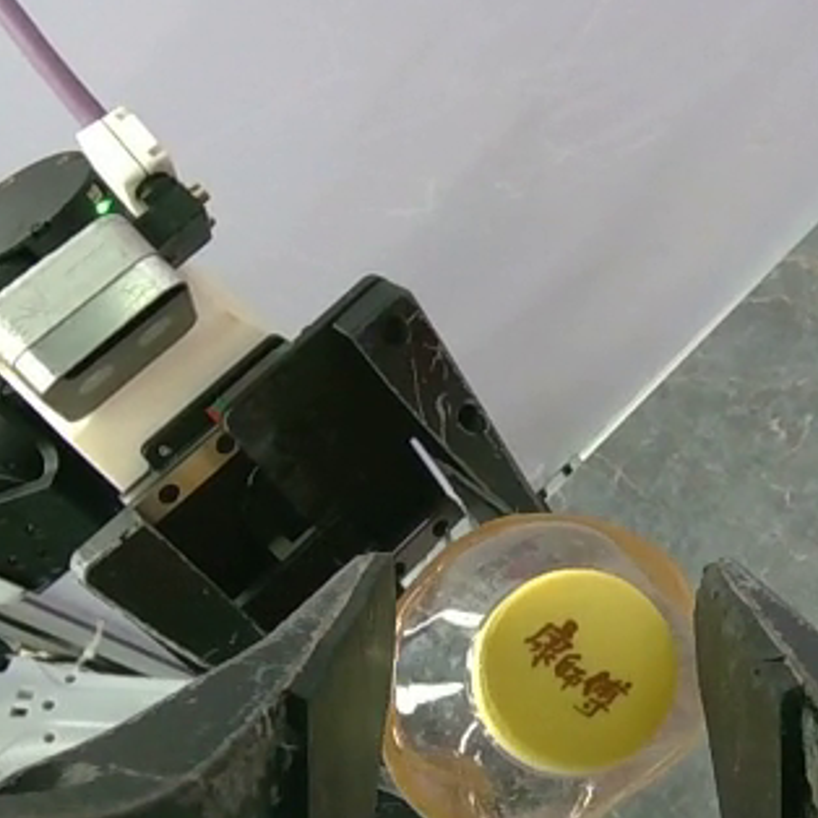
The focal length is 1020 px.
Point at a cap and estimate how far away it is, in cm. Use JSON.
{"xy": [577, 649], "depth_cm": 15.0}
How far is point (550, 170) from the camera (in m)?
0.744
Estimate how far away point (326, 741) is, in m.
0.101
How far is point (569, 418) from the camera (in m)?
0.865
